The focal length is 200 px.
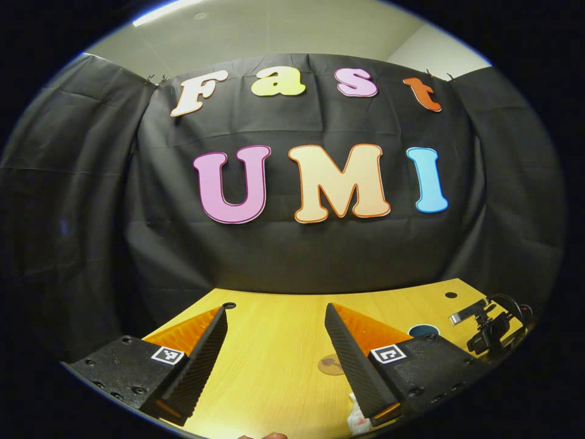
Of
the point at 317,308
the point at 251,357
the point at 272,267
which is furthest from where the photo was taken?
the point at 272,267

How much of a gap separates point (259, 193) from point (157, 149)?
0.50 metres

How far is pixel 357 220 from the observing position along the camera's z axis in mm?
656

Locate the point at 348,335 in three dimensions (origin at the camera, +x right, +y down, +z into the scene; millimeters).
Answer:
(34, 75, 90)

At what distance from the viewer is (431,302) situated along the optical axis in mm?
491

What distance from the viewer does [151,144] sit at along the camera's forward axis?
611 mm

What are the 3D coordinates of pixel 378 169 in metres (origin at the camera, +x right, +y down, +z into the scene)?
(0.313, -0.204, 0.639)

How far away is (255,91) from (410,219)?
85.5 cm

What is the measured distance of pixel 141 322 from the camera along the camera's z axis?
0.62 m

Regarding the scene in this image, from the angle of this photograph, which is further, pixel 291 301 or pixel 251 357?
pixel 291 301

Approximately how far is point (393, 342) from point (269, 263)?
2.079 ft

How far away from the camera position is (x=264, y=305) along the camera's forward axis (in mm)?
603

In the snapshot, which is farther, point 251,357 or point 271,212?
point 271,212

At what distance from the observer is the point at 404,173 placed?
2.112 feet

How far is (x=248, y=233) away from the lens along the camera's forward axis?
26.19 inches

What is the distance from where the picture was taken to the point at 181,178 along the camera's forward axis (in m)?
0.64

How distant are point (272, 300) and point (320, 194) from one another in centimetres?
45.6

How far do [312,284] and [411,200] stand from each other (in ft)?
1.72

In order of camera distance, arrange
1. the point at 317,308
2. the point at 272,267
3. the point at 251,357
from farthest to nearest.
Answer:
the point at 272,267 > the point at 317,308 > the point at 251,357

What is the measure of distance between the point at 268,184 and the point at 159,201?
45.1 cm

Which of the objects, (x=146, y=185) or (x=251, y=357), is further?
(x=146, y=185)

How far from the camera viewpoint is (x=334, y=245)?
2.201 ft

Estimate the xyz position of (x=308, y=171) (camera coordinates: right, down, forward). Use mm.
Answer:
(56, -185, 638)
